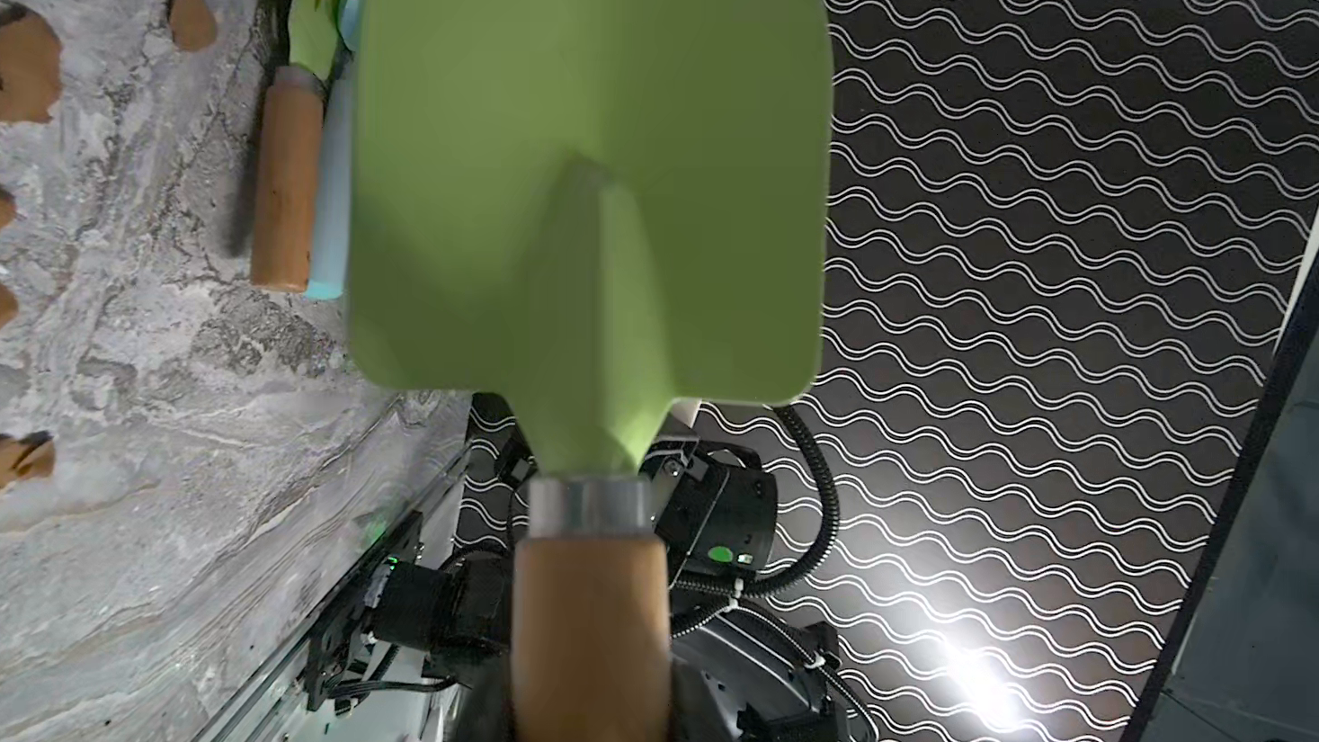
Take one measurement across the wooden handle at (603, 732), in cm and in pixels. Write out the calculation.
Physical size ≈ 2.0 cm
Edge pixels: (515, 734), (668, 731)
Size in the image = √((668 - 515)² + (734 - 731)²) = 153 px
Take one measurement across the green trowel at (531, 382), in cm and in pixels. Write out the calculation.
Physical size ≈ 6.7 cm
Edge pixels: (369, 375), (796, 394)
Size in the image = √((796 - 369)² + (394 - 375)²) = 427 px
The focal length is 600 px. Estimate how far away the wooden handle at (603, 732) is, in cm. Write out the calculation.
Distance = focal length · physical size / size in the image = 600 · 2.0 / 153 = 7.8 cm
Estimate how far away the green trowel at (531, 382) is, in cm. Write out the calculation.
Distance = focal length · physical size / size in the image = 600 · 6.7 / 427 = 9.4 cm
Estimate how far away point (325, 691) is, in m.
0.460
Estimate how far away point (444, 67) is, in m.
0.091
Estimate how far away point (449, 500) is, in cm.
76.2
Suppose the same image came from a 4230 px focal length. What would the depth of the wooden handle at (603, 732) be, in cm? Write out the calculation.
Distance = focal length · physical size / size in the image = 4230 · 2.0 / 153 = 55.3 cm
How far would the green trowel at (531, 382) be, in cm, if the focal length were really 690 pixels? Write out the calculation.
Distance = focal length · physical size / size in the image = 690 · 6.7 / 427 = 10.8 cm
